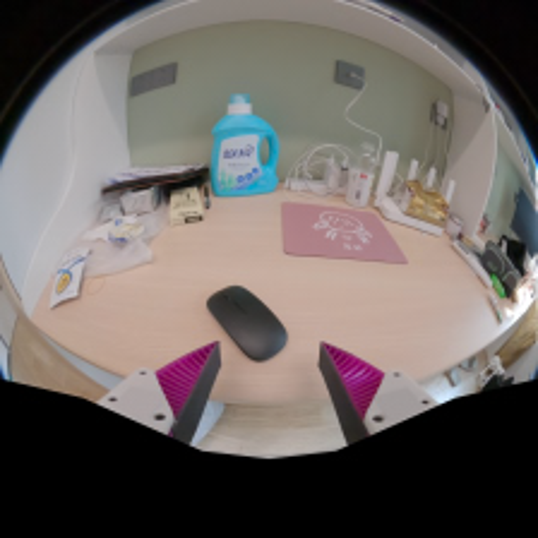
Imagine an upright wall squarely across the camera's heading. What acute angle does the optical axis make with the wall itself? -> 48 deg
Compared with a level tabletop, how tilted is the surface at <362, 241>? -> 0 deg
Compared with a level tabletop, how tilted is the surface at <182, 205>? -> 5 deg
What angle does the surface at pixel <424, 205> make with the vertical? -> 34 deg
